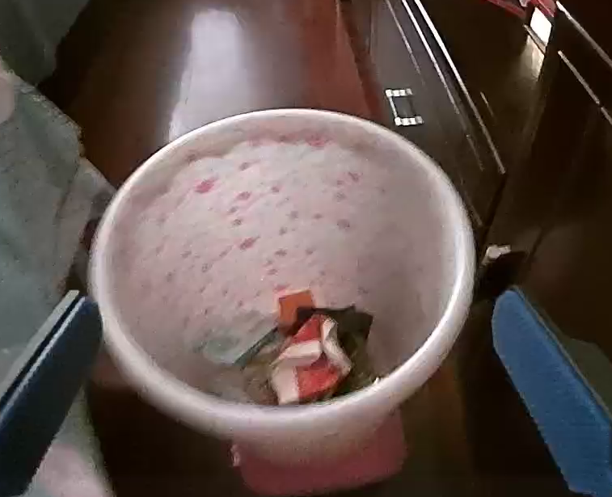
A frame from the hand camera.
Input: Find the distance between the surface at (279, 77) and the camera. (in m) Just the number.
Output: 1.099
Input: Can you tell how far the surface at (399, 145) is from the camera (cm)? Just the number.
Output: 30.8
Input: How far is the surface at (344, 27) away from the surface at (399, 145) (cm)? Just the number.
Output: 103.4
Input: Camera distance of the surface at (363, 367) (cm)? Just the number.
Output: 44.8
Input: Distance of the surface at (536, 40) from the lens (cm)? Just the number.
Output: 49.5
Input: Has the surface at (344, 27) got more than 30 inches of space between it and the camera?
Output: yep
